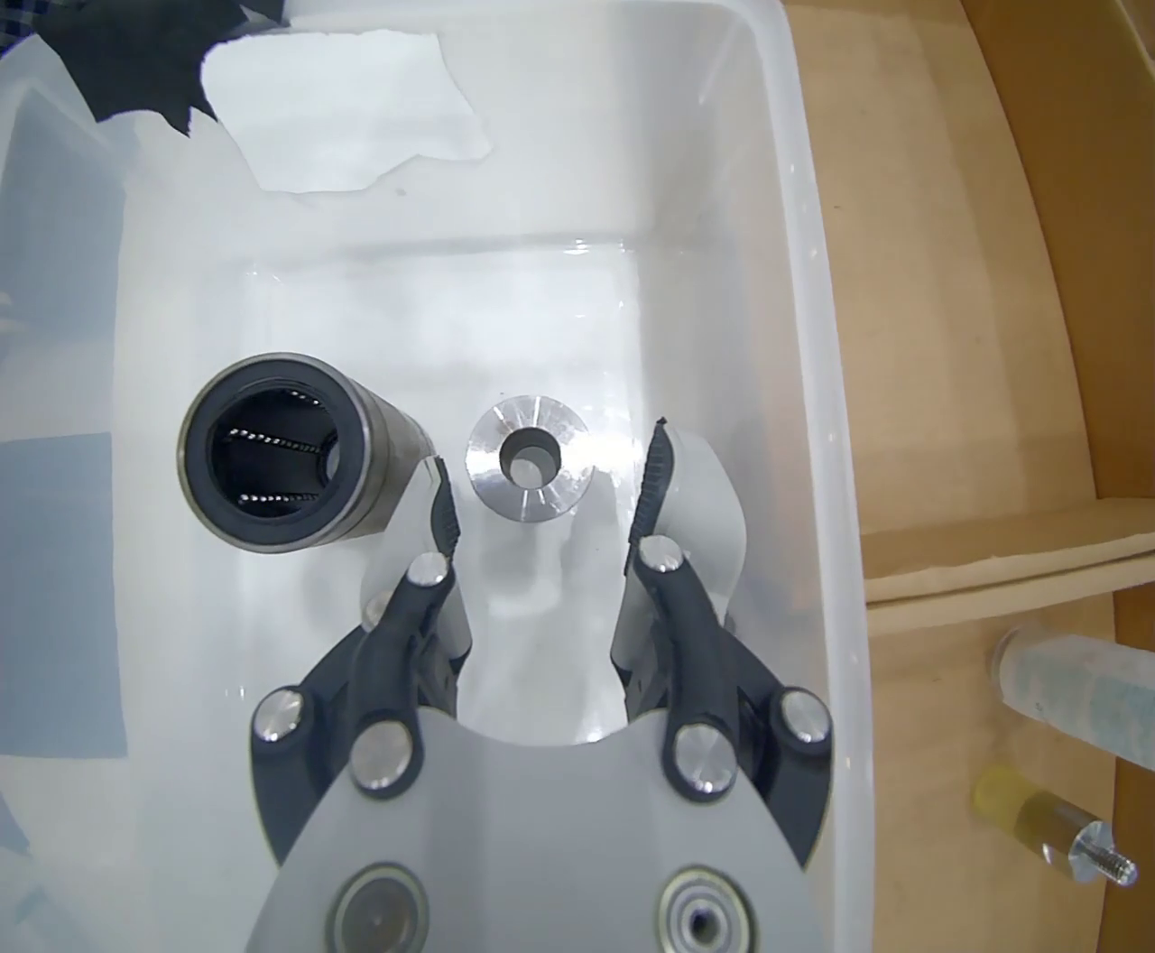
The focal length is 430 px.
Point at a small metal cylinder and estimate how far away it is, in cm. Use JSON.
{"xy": [291, 455], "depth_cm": 14.5}
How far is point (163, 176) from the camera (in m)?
0.132
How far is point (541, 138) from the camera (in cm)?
13.4
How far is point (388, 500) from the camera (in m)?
0.128
